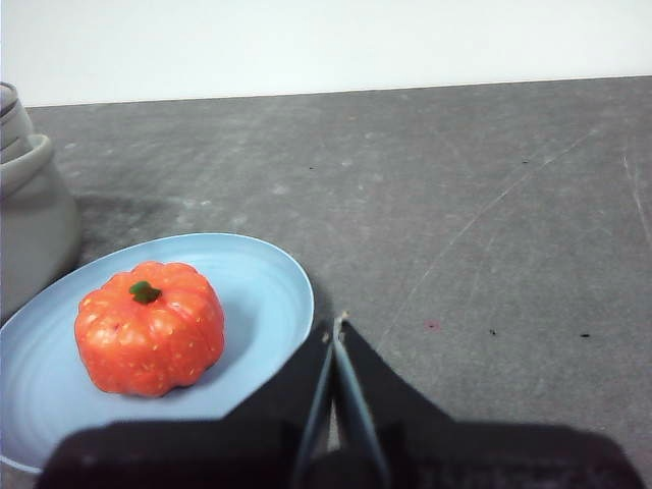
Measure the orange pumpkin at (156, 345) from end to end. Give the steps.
Actual size ≈ 7.3 cm
Opposite edges: (128, 272), (172, 388)
Apparent size = √((172 − 128)² + (388 − 272)²) = 124 px
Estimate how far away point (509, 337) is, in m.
0.280
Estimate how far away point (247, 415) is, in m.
0.079
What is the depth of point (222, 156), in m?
0.565
